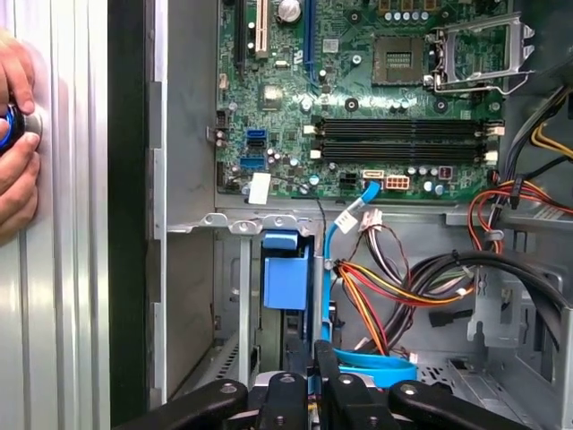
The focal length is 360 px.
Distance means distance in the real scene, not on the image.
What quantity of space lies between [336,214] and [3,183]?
0.320 metres

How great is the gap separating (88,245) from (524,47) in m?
0.432

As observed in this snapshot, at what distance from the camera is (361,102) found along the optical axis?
0.313 meters

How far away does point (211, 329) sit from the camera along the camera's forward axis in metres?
0.325

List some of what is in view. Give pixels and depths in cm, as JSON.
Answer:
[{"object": "disk", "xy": [286, 279], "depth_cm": 18.2}]

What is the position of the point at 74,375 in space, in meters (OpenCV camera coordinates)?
(-0.227, 0.167, 0.375)

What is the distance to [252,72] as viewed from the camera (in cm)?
32.1

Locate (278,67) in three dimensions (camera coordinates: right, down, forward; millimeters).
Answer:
(-7, -137, 317)

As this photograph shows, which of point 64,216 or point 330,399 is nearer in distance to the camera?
point 330,399

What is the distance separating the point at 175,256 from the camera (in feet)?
0.813

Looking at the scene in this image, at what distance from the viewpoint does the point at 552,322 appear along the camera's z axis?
0.207m

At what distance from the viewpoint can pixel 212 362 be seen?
284 millimetres

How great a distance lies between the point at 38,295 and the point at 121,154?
0.295m

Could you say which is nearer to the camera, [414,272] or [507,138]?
[414,272]

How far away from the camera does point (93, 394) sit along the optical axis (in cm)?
37.6

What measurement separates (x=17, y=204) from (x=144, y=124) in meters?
0.271

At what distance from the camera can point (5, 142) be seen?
1.089 ft

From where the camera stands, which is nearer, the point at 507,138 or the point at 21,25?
the point at 507,138
